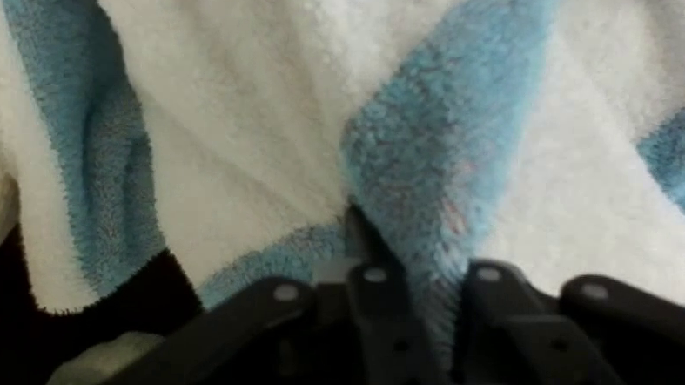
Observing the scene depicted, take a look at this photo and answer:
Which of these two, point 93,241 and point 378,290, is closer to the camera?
point 378,290

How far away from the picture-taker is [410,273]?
13.9 centimetres

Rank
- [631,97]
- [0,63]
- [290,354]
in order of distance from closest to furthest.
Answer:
[290,354] < [0,63] < [631,97]

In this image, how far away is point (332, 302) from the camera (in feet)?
0.421

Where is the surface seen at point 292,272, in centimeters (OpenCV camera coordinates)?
(-1.4, 2.1, 17.1)

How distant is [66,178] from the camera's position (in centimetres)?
22.7

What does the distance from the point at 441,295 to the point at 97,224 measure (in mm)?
158

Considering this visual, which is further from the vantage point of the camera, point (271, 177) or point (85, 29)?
point (85, 29)

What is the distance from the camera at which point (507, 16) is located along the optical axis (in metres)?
0.139

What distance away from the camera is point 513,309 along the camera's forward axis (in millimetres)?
121

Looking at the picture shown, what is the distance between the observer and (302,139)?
0.511 feet

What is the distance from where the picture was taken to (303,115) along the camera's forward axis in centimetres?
15.3

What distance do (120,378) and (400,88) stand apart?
8.2 cm

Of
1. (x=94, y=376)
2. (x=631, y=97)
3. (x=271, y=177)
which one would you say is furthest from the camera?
(x=94, y=376)

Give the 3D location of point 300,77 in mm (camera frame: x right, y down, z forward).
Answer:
(-10, -27, 149)

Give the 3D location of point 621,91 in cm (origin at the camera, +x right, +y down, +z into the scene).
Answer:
(9.3, -3.4, 22.4)

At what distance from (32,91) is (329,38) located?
0.123m

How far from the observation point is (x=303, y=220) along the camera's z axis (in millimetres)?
167

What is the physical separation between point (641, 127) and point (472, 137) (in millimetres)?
118

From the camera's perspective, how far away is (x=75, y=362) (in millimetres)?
328

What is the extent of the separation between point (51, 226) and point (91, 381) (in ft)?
0.398

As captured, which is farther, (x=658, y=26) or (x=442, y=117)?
(x=658, y=26)

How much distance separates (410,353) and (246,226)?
87 millimetres
